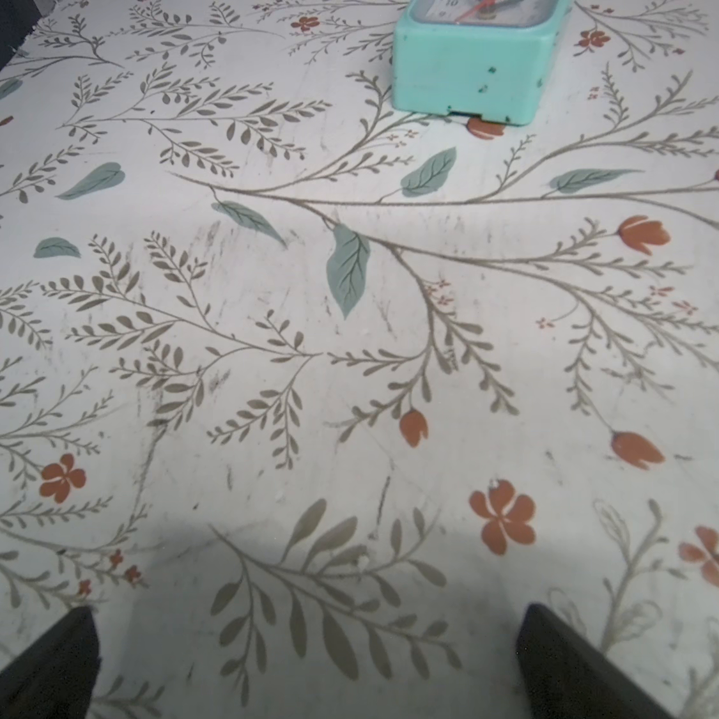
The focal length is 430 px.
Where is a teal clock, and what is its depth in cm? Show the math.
Pixel: (473, 49)
Endpoints: (393, 59), (551, 62)
Size in the image = √((551 - 393)² + (62 - 59)²) = 158 px
Physical size ≈ 5.8 cm
Distance from the camera = focal length × physical size / size in the image = 430 × 5.8 / 158 = 15.8 cm
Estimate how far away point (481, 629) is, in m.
0.100
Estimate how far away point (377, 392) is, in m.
0.131
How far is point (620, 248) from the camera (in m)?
0.143
